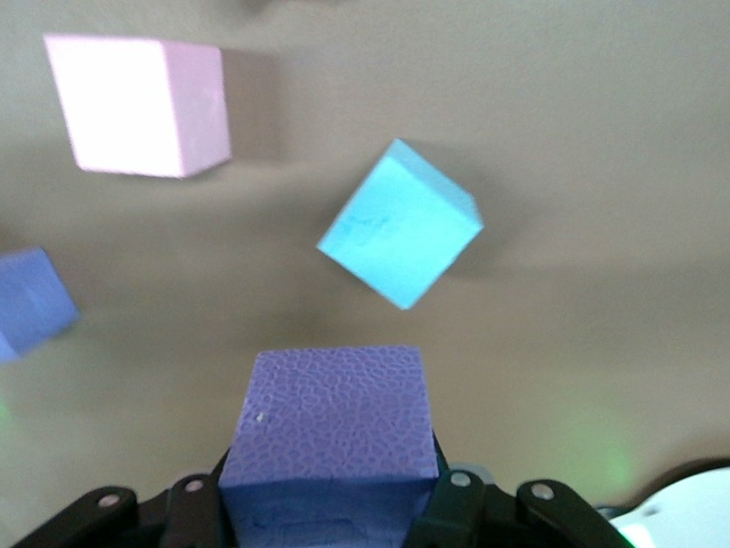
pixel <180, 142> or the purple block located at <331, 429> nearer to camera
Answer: purple block located at <331, 429>
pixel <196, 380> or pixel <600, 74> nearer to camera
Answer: pixel <600, 74>
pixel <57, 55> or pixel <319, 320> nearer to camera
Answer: pixel <57, 55>
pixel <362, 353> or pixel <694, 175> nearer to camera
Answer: pixel <362, 353>
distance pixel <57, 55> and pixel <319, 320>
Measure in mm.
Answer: 209
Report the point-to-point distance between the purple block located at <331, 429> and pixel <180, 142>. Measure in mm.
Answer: 172
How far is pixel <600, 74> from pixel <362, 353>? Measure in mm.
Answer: 196
